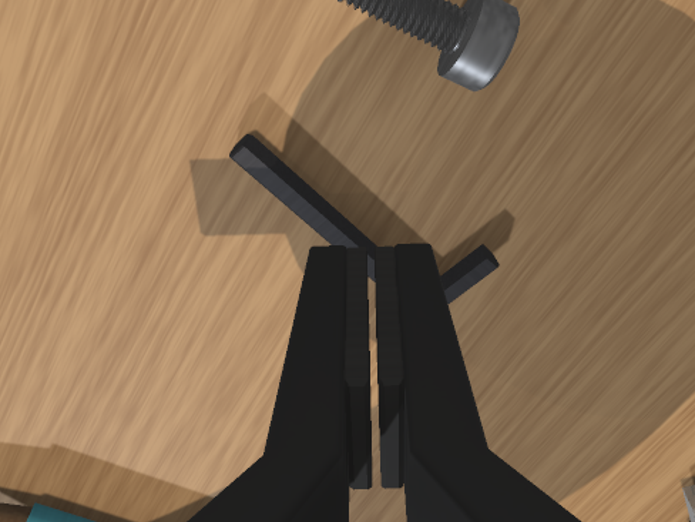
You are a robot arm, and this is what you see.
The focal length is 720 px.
[INFO] which closer to hand, the hex key @ [335, 221] or the point at [155, 425]: The hex key @ [335, 221].
[INFO] the bolt @ [435, 20] offset from fingertips: 1 centimetre right, 2 centimetres up, 4 centimetres forward.
